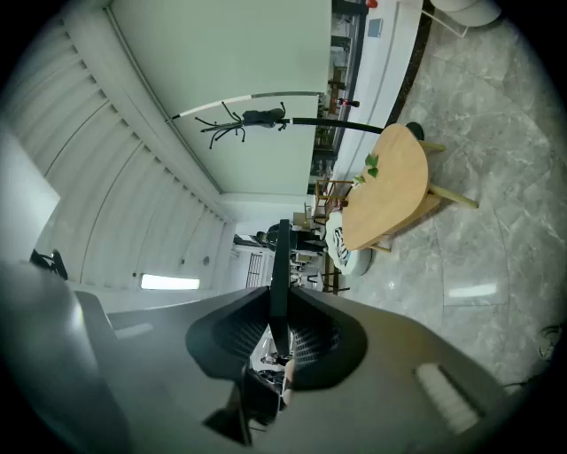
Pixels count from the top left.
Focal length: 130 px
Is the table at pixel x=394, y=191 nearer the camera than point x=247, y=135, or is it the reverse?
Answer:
the table at pixel x=394, y=191
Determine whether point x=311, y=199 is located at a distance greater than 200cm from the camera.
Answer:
yes
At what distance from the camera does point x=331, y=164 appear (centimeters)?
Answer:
184.6cm
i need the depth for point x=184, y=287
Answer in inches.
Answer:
69.9in
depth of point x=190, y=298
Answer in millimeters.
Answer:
2253mm
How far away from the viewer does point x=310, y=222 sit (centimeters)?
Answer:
266.5cm
